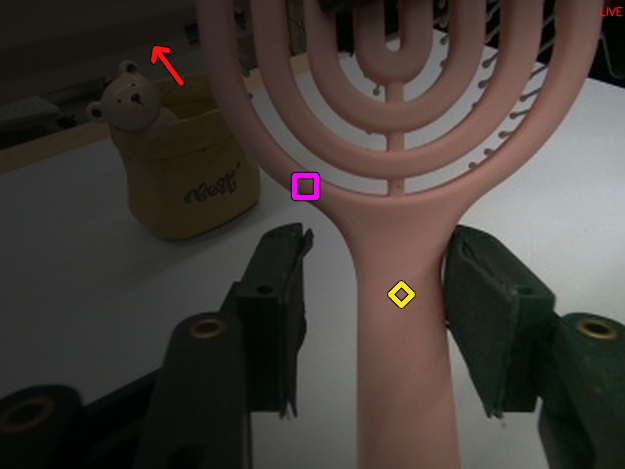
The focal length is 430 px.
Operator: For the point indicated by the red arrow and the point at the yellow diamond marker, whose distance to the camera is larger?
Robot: point indicated by the red arrow
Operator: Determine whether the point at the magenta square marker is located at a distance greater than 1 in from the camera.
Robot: yes
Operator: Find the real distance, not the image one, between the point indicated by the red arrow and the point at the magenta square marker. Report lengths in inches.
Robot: 60
